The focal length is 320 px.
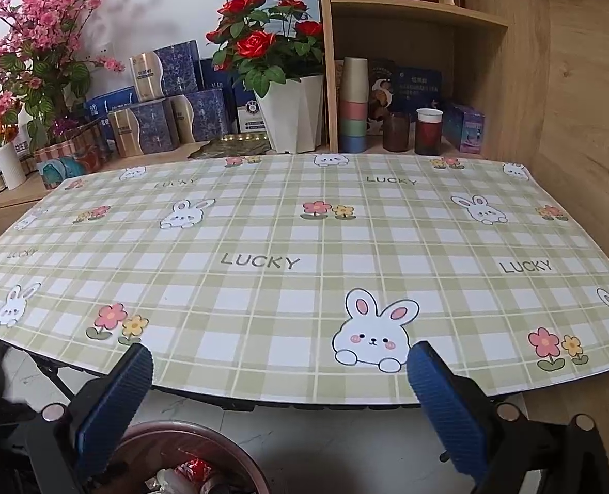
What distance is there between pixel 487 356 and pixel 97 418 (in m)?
0.29

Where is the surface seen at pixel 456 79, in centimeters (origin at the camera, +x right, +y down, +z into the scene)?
(49.6, -53.8, 83.7)

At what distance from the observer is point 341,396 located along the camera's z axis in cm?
22.9

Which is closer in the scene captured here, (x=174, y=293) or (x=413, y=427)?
(x=174, y=293)

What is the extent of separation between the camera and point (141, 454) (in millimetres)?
345

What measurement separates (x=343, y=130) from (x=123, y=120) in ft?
2.26

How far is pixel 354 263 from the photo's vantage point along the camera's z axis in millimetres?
364

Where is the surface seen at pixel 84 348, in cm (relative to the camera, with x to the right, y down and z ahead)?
(-22.8, 10.6, 26.2)

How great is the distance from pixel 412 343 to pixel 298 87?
1.919ft

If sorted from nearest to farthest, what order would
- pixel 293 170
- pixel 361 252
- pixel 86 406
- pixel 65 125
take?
1. pixel 86 406
2. pixel 361 252
3. pixel 293 170
4. pixel 65 125

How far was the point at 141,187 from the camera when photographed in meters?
0.59

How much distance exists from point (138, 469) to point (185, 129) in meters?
0.92

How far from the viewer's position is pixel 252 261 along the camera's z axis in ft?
1.23

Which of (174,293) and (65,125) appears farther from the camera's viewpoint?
(65,125)

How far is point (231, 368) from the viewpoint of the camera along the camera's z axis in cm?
25.3

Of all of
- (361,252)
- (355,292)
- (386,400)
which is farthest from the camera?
(361,252)

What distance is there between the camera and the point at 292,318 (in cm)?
29.8

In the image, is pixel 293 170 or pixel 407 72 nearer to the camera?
pixel 293 170

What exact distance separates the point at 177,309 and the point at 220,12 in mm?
602

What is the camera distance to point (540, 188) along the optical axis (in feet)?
1.79

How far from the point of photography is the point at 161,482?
35.2 centimetres

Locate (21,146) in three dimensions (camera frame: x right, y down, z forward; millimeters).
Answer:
(-1246, -471, 942)

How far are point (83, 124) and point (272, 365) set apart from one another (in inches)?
47.02
